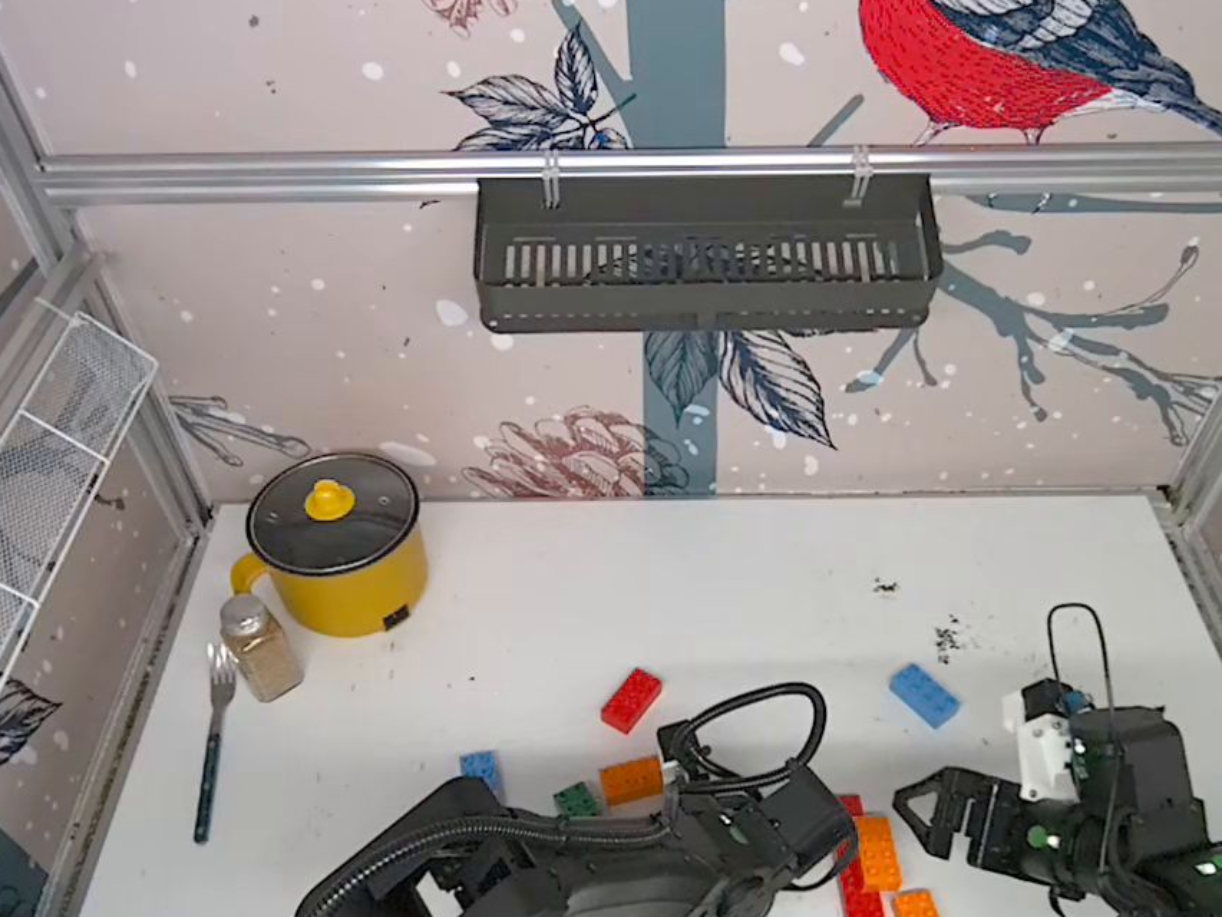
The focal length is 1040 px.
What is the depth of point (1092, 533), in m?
1.199
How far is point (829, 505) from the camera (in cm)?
125.7
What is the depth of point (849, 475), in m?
1.255
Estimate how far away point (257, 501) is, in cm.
107.9
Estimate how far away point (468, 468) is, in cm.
123.9
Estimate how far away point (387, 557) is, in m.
1.025
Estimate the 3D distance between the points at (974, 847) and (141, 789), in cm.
76.0
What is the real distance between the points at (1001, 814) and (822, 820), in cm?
12.8
